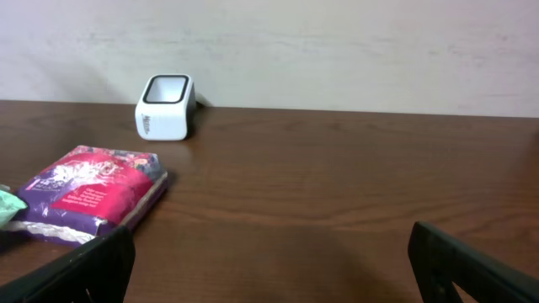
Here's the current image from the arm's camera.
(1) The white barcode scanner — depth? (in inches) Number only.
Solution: 17.9
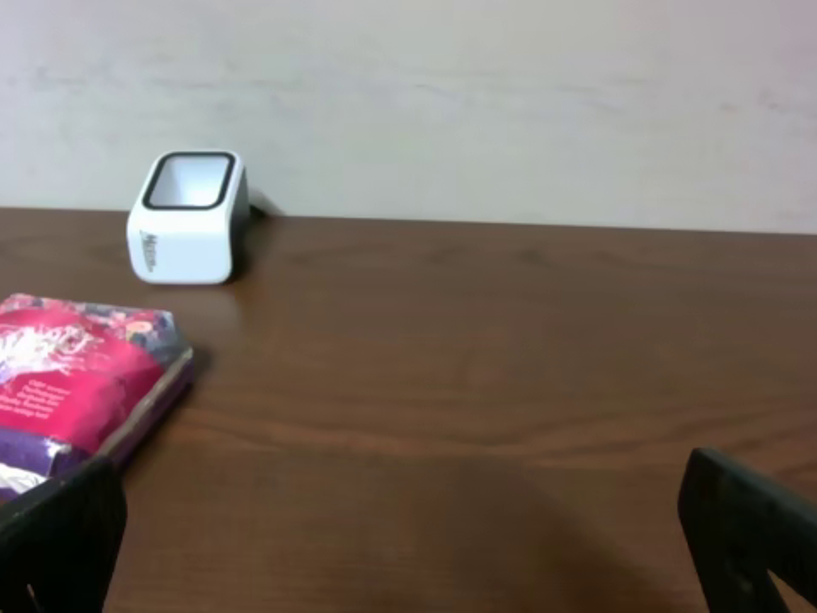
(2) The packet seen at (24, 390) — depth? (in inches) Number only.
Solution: 10.8
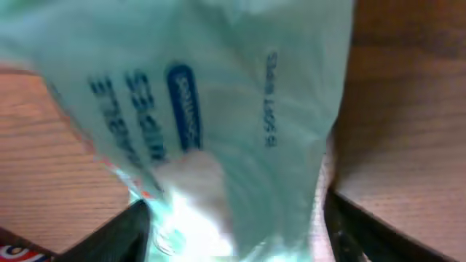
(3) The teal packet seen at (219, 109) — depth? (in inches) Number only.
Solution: 2.7
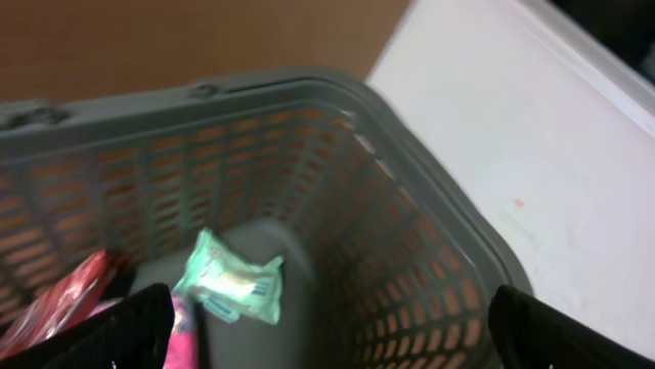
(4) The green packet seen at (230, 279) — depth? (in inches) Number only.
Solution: 15.5
